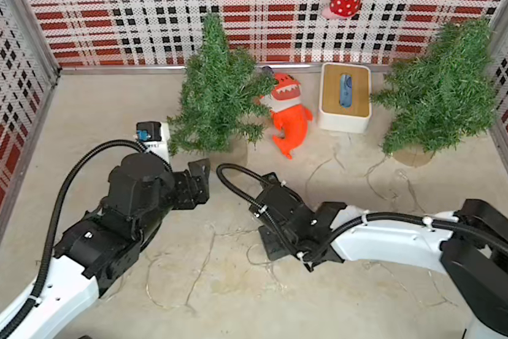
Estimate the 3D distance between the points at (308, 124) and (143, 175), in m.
0.59
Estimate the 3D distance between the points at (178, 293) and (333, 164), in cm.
44.4
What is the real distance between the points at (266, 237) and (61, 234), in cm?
37.0
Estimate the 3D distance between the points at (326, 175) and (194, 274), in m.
0.36
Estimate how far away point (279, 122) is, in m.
1.07
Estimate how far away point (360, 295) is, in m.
0.85
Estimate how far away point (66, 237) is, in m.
0.56
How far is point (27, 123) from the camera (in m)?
1.17
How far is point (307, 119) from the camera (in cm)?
107.5
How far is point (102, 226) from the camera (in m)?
0.57
